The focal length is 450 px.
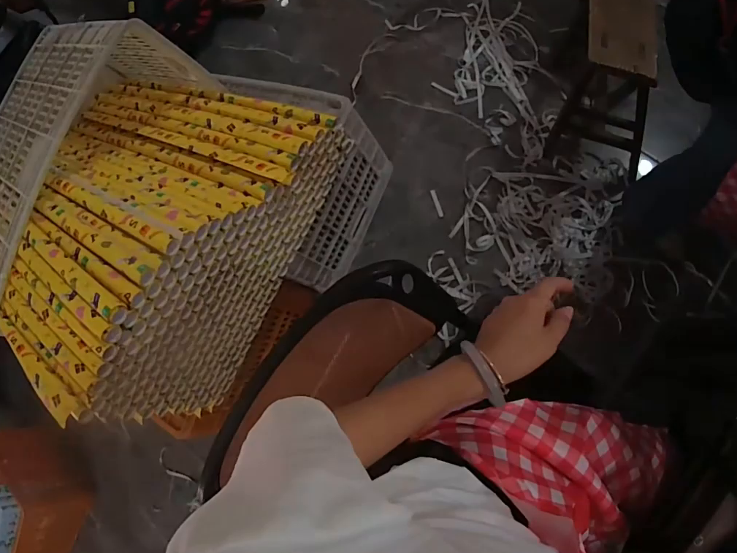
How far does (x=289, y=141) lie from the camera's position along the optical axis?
0.809 meters

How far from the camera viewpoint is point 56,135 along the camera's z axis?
0.632m

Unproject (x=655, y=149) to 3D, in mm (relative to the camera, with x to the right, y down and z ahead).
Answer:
(916, -436, 1183)

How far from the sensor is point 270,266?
89.3 centimetres

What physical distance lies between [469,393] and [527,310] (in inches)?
3.46

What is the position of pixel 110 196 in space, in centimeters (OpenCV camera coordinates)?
(-44.7, -15.5, 68.9)

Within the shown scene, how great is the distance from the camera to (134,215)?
64.3cm

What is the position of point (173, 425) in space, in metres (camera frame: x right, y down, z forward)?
(-0.470, 0.352, 0.967)

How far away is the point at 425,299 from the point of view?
609mm

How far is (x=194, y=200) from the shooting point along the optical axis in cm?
73.2

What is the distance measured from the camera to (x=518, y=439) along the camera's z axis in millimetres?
423

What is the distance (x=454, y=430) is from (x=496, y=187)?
0.957m

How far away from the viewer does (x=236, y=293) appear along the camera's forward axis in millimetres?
827

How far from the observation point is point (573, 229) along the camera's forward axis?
3.812ft

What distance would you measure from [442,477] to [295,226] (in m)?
0.663
